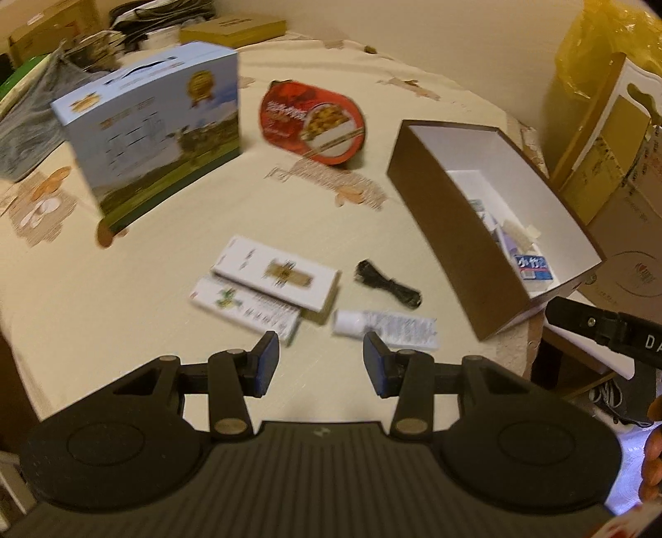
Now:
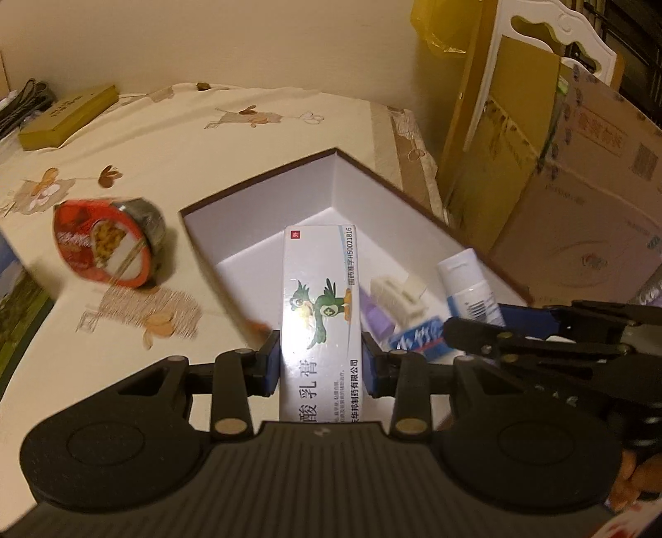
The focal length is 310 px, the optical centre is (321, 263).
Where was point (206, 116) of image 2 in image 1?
[376, 74]
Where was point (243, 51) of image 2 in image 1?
[414, 34]
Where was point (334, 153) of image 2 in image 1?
[496, 131]
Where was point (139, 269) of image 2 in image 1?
[345, 150]
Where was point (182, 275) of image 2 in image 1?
[369, 170]
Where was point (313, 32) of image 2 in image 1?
[476, 40]
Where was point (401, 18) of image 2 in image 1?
[545, 55]
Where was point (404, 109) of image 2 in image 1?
[530, 127]
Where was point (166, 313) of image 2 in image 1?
[357, 189]
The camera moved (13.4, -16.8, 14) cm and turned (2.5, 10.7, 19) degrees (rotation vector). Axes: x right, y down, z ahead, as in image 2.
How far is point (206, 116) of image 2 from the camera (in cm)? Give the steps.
In image 1: (376, 74)
Lens distortion: too large to triangulate
Depth ≈ 75.2 cm
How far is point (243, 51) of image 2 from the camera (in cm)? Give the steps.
In image 1: (414, 34)
Lens distortion: too large to triangulate
Depth ≈ 78.8 cm
